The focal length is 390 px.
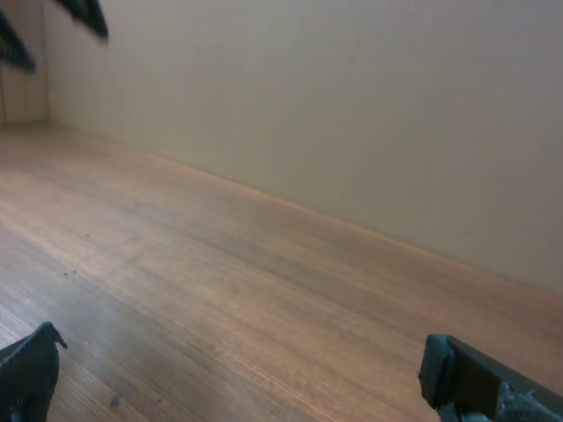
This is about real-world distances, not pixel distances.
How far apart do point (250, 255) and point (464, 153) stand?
330 mm

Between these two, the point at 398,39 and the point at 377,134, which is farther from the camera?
the point at 377,134

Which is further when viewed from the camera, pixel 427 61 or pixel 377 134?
pixel 377 134

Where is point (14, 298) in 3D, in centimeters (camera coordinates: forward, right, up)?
(35.4, -26.3, -8.6)

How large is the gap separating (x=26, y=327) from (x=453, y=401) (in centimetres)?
36.1

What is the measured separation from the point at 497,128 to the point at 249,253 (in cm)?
36.8

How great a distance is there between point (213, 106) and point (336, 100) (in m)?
0.240

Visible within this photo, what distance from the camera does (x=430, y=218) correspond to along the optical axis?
1.989 ft

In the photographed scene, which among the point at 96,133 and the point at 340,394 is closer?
the point at 340,394

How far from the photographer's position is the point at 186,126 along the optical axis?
0.767m

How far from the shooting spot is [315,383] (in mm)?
334

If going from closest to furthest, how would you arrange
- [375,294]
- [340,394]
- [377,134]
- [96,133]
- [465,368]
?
[465,368] < [340,394] < [375,294] < [377,134] < [96,133]

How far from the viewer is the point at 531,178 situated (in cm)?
53.4

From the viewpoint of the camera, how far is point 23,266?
39.9 cm

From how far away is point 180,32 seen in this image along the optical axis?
71.0 centimetres

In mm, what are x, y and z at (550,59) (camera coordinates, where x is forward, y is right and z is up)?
(491, 322, 182)

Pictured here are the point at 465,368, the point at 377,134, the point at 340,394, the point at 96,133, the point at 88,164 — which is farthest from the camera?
the point at 96,133

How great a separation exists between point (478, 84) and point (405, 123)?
101mm

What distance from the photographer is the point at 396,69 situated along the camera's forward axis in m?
0.568

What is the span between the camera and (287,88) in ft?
2.130

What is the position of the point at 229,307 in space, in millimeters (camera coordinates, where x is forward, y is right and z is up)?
(404, -56, -102)

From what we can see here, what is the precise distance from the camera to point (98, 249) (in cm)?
45.7

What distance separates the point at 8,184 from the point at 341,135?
0.539 m
